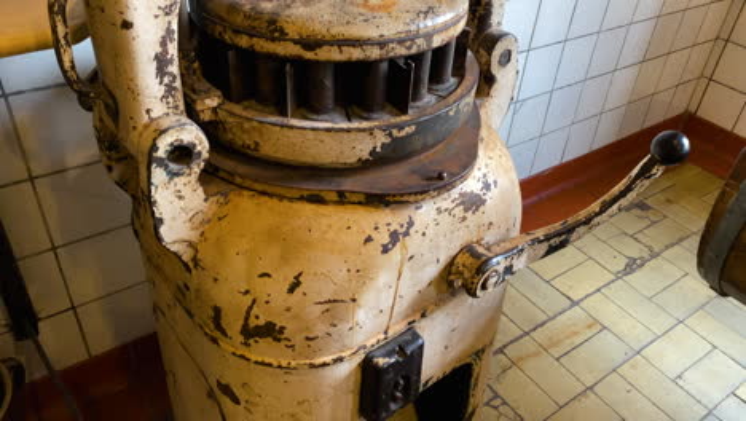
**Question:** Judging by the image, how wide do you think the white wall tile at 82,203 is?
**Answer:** 0.14 meters

